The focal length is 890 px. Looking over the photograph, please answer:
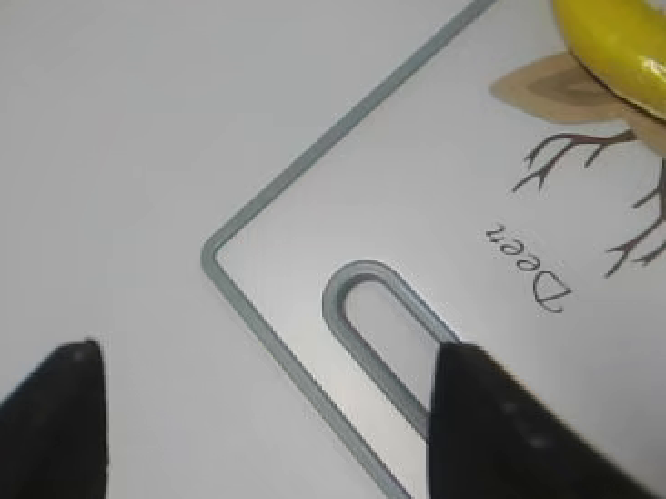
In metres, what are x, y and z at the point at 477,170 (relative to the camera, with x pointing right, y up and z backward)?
(0.067, 0.037, -0.424)

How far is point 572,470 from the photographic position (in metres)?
0.090

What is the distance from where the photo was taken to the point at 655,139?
0.411 m

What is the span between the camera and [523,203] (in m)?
0.416

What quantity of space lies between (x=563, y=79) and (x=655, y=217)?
0.076 metres

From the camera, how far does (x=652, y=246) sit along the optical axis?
40.1 centimetres

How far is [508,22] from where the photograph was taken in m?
0.439

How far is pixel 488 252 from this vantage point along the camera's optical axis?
0.414 meters

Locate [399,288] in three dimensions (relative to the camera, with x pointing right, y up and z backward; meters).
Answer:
(0.030, -0.018, -0.417)

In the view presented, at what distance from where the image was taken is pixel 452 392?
10.9 cm

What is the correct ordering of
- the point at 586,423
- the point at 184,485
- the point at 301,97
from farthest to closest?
the point at 301,97
the point at 184,485
the point at 586,423

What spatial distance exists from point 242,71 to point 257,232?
91 millimetres

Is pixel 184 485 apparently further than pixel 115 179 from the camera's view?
No

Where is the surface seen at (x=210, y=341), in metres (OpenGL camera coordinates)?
(-0.060, -0.044, -0.434)

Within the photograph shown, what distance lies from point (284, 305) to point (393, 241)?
0.060 m

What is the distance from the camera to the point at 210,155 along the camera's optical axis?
457 mm

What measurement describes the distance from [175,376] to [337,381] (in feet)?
0.263

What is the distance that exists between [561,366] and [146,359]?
0.629 feet

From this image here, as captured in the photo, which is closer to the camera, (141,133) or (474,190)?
(474,190)

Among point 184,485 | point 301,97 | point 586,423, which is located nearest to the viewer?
point 586,423

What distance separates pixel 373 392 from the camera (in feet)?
1.341

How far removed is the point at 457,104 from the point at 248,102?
107 millimetres
